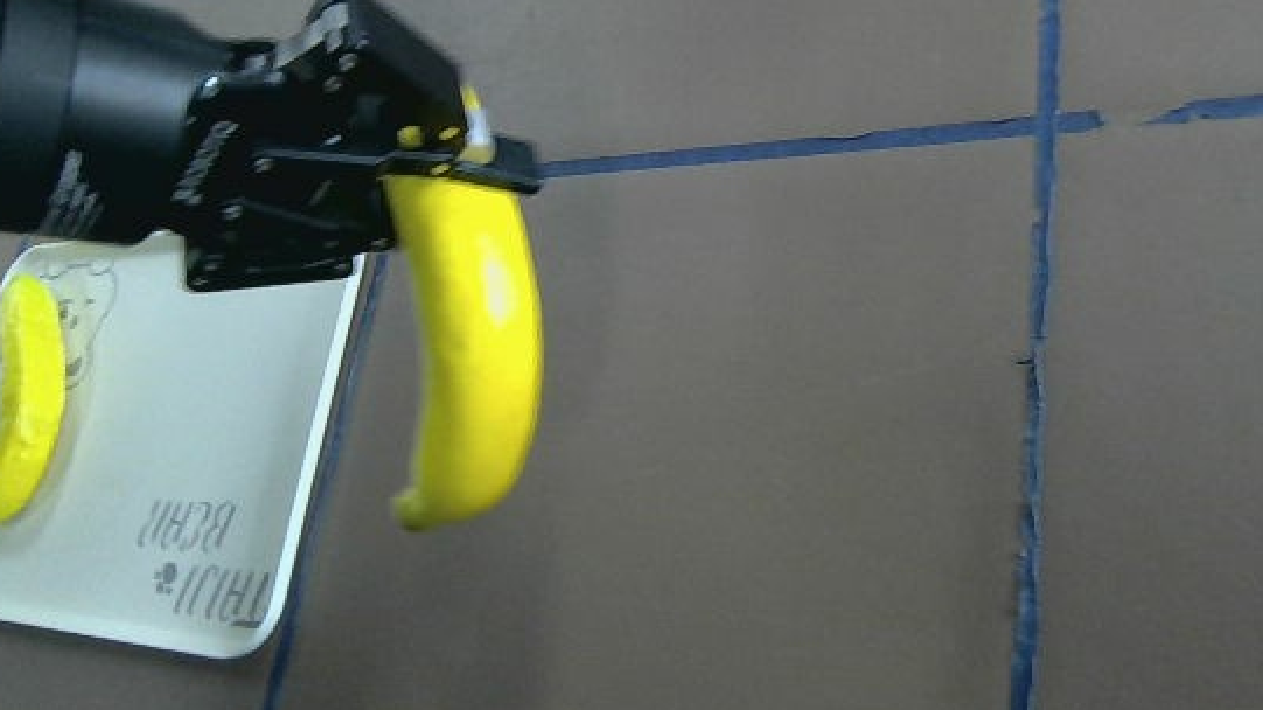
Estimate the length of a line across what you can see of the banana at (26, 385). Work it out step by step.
Physical size ≈ 15.5 cm
Endpoints: (4, 521), (43, 283)
Size in the image = √((43 − 4)² + (521 − 283)²) = 241 px
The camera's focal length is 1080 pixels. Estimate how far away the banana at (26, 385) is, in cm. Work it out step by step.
Depth = focal length × physical size / size in the image = 1080 × 15.5 / 241 = 69.5 cm
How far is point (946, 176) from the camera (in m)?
0.497
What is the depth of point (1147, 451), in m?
0.426
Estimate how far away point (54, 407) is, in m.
0.692
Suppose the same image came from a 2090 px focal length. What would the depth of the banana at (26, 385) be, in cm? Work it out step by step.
Depth = focal length × physical size / size in the image = 2090 × 15.5 / 241 = 134.4 cm
